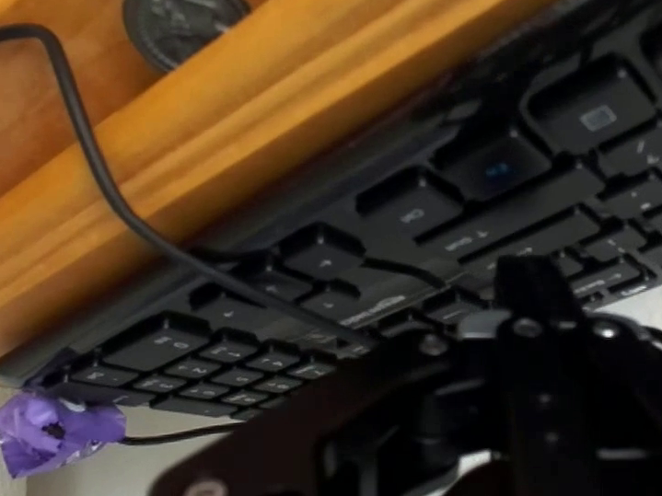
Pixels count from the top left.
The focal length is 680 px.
**How far away from the viewer does the keyboard at (x=470, y=198) sit, in inches? Tell me briefly.**
Maybe 6.3 in.

**How far away from the viewer does pixel (x=284, y=285) sit, in inches? Tell me briefly.**
Maybe 7.3 in.

**How far away from the viewer does pixel (x=442, y=30) sit, in inches? Tell me briefly.**
Maybe 5.0 in.

**How far away from the viewer does pixel (x=400, y=275) sit, in inches? Tell me briefly.**
Maybe 7.5 in.

